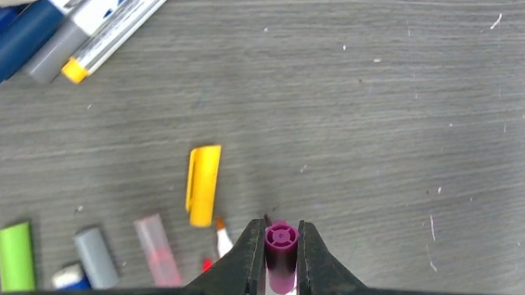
**Question:** Please tell me how long the yellow cap near 203,169 is.
**Answer:** approx. 1.6 in

**Question:** How wide does the yellow cap near 203,169 measure?
**Answer:** approx. 0.6 in

**Question:** which one closer to camera, the green cap near 11,240 or the magenta cap near 281,238?
**Answer:** the magenta cap

